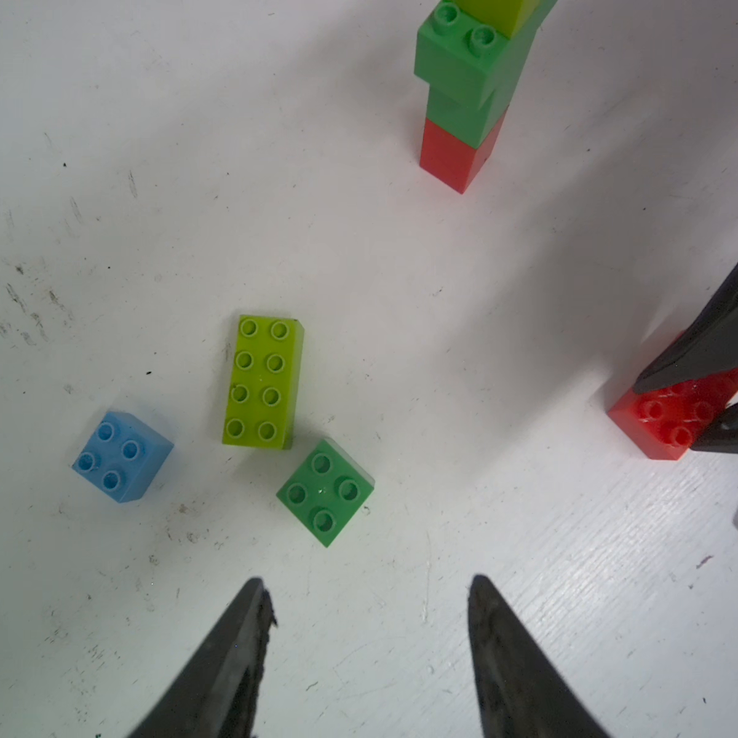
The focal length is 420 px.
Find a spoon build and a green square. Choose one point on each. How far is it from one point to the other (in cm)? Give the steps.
Spoon build: at (458, 83), depth ≈ 16.5 cm
Green square: at (326, 491), depth ≈ 18.3 cm
Offset in the image plane ≈ 16.6 cm
Depth offset = 18.3 - 16.5 = 1.8 cm
Straight-line distance = √(offset in the image plane² + depth offset²) = √(16.6² + 1.8²) = 16.7 cm
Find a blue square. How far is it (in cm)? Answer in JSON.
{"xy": [122, 456], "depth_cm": 20.5}
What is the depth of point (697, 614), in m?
0.204
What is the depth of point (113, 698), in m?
0.206
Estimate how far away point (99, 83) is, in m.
0.269
